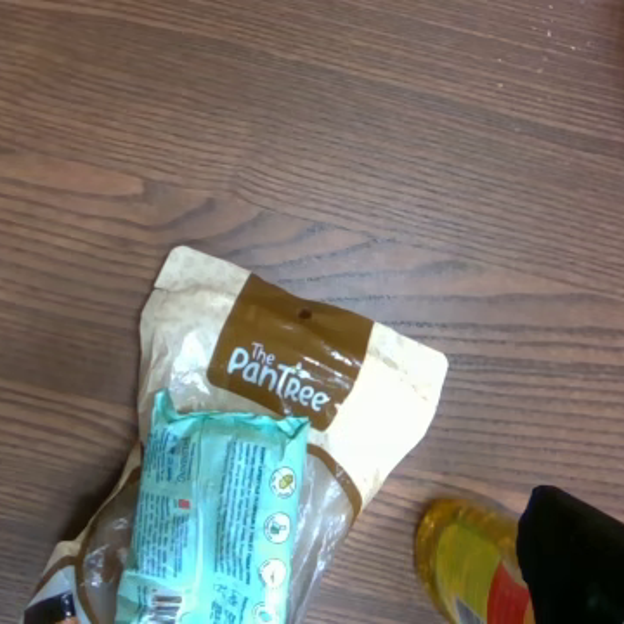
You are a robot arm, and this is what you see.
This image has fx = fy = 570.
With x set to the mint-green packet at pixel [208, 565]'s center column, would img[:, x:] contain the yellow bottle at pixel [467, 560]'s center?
Yes.

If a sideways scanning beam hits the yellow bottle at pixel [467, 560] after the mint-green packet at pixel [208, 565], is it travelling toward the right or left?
Right.

